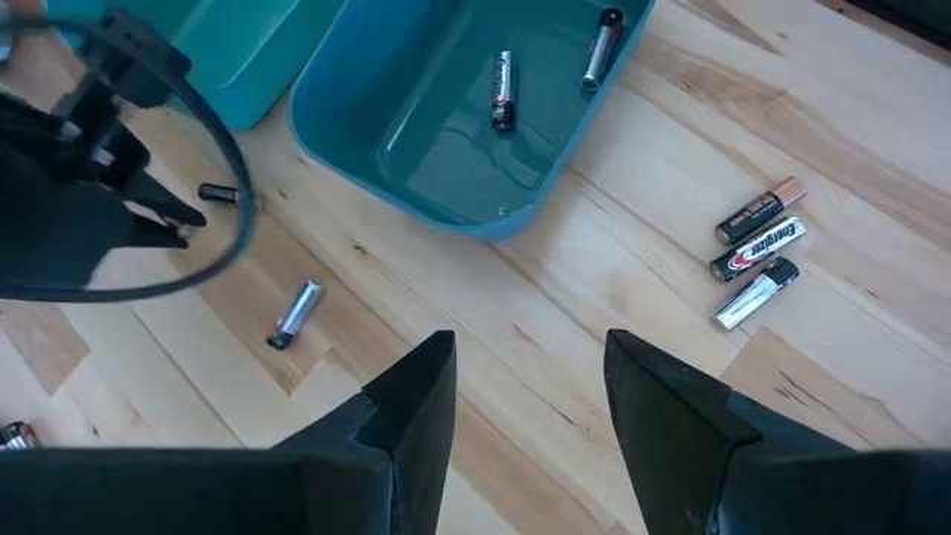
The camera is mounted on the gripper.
(1) Would a gripper entering from the right border of the photo reach the silver-and-black battery seen at <291, 320> sooner than one entering from the left border?
Solution: no
(2) To hide the silver-and-black battery seen at <291, 320>, which half of the photo should you cover, the left or right?
Solution: left
(3) If the camera swivels sideways, in which direction, right or left, does the lighter teal bin seen at <262, 51> get centred before it is lost?
Solution: left
